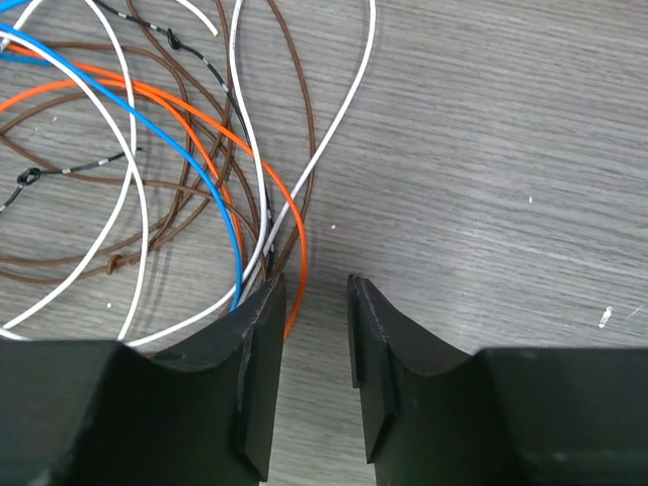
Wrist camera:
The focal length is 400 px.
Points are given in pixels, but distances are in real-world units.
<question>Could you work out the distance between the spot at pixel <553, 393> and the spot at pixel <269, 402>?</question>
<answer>around 9 cm</answer>
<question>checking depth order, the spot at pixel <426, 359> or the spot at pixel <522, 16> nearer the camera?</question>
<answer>the spot at pixel <426, 359></answer>
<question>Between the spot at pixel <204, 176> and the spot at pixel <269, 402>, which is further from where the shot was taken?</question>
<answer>the spot at pixel <204, 176></answer>
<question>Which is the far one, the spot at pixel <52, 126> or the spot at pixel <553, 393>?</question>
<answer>the spot at pixel <52, 126></answer>
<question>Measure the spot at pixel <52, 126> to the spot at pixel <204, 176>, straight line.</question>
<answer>around 7 cm</answer>
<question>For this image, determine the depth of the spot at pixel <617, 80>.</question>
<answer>around 15 cm</answer>
